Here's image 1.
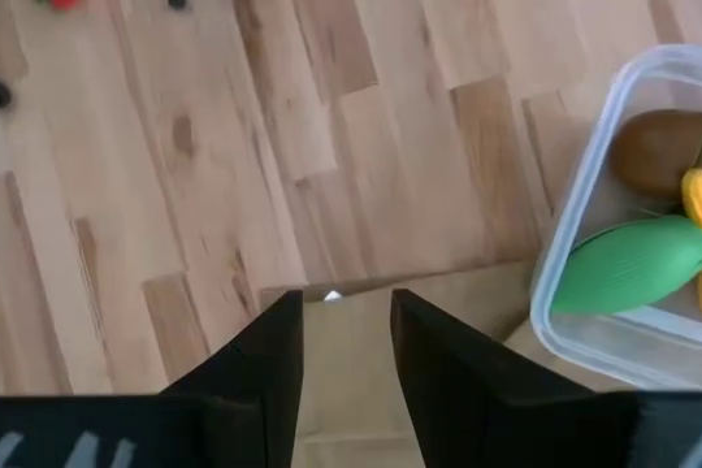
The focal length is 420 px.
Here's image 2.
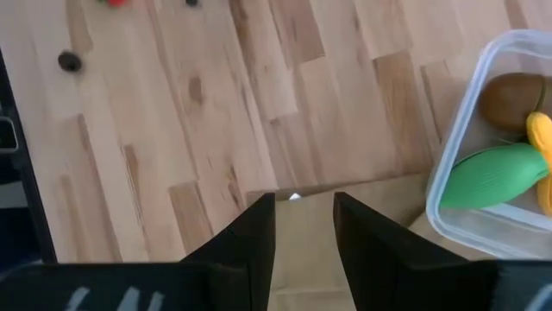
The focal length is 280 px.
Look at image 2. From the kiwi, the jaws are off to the left as seen in the photo.
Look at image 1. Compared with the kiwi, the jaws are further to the left in the image.
